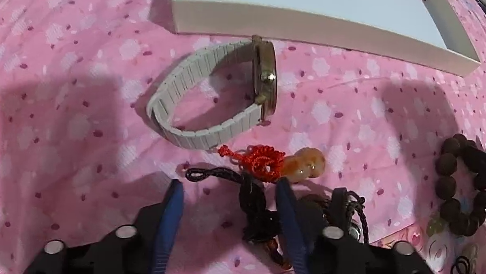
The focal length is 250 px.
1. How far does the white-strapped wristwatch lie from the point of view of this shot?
Around 0.150 m.
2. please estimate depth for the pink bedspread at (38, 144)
Its depth is about 0.131 m.
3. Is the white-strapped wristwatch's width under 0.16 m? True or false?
True
